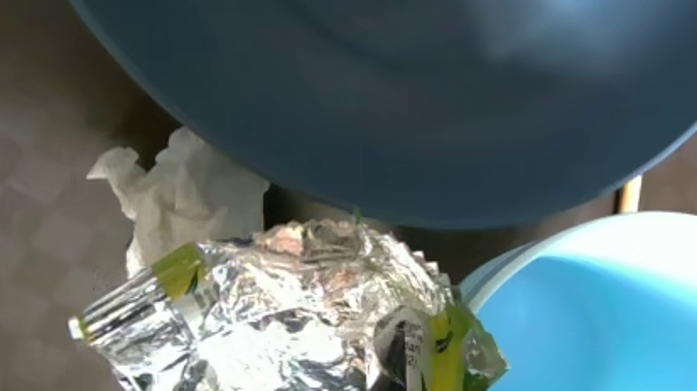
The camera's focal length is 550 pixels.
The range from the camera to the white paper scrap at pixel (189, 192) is 5.5 inches.
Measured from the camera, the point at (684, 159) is 7.7 inches away.
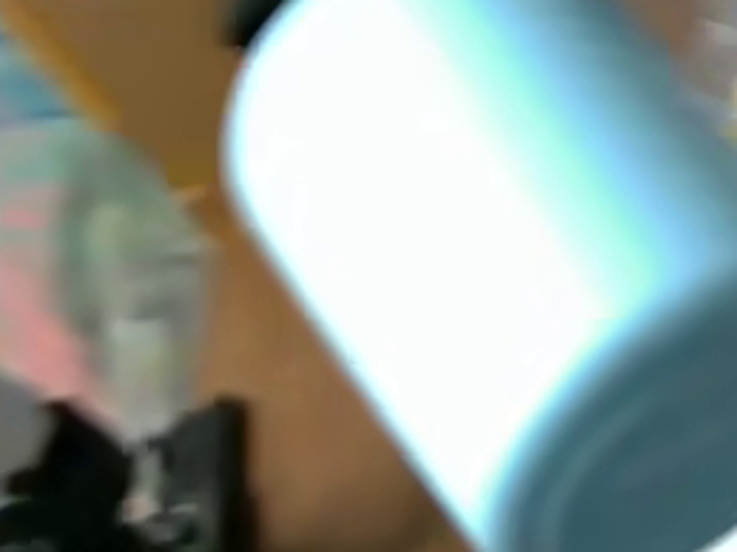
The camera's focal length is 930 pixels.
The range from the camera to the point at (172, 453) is 25.9 inches.
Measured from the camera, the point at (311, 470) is 24.0 inches away.
